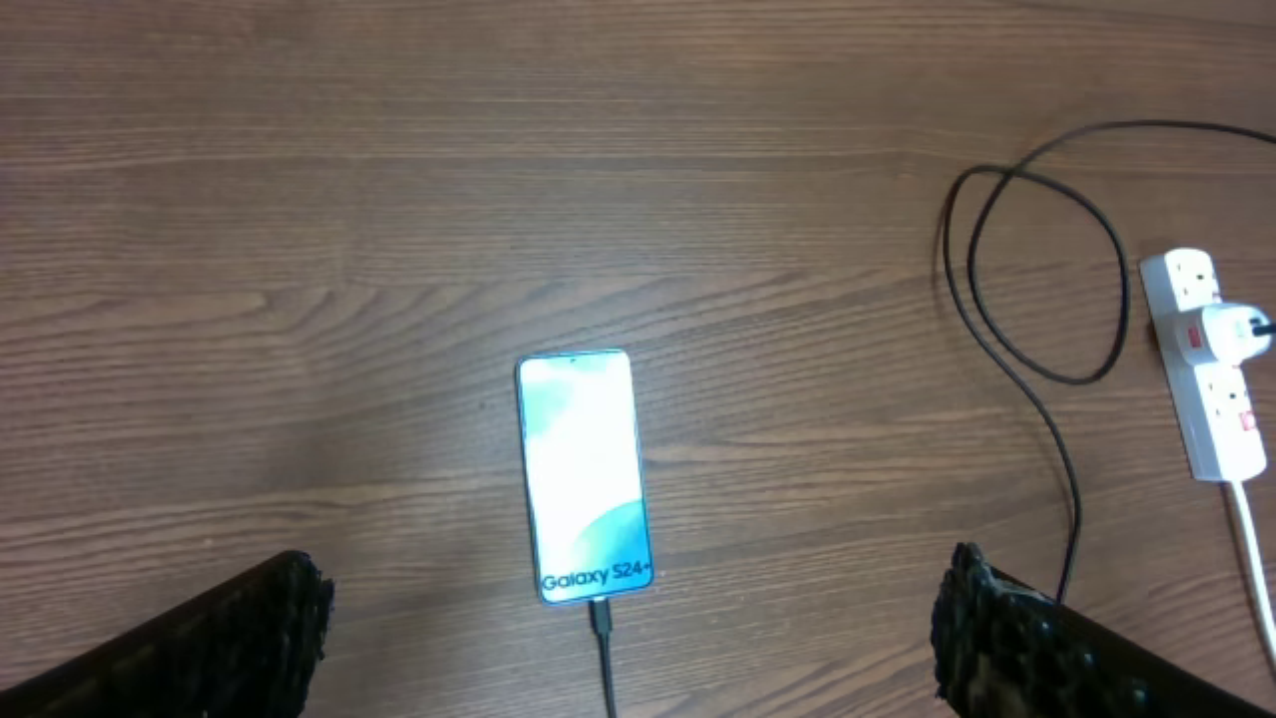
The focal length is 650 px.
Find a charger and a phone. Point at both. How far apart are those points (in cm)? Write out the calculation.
Charger: at (1223, 334), depth ≈ 53.3 cm
Phone: at (581, 475), depth ≈ 42.2 cm
Gap in the image plane ≈ 53.1 cm
Depth gap = 53.3 - 42.2 = 11.1 cm
Straight-line distance = √(gap in the image plane² + depth gap²) = √(53.1² + 11.1²) = 54.2 cm
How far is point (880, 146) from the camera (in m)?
0.541
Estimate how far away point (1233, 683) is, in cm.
54.3
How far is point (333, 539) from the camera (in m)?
0.386
